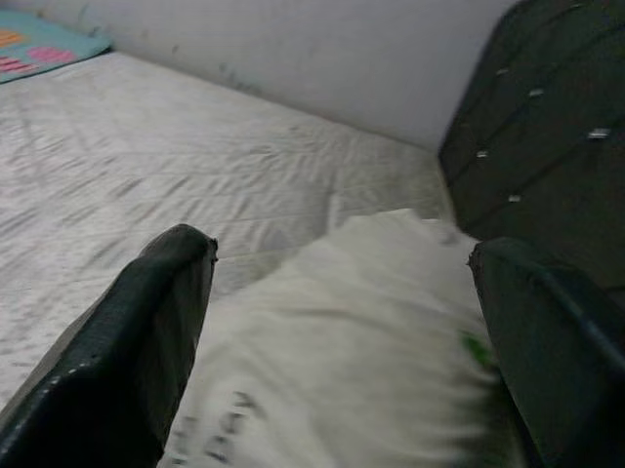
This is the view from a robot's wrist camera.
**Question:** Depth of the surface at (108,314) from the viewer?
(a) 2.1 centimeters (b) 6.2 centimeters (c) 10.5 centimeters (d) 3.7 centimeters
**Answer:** (b) 6.2 centimeters

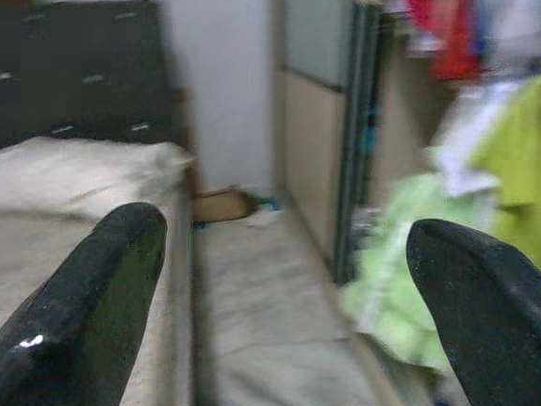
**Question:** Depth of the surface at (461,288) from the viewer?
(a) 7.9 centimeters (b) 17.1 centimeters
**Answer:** (a) 7.9 centimeters

